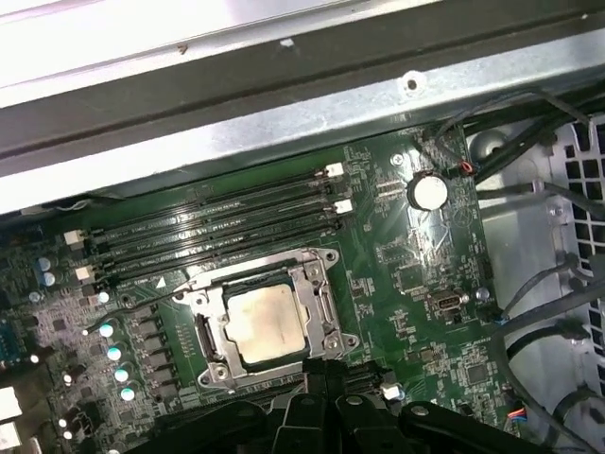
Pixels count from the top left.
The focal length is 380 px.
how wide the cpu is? approx. 45mm
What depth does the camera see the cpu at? approx. 225mm
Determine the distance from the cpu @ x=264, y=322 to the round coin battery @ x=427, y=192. approx. 125mm
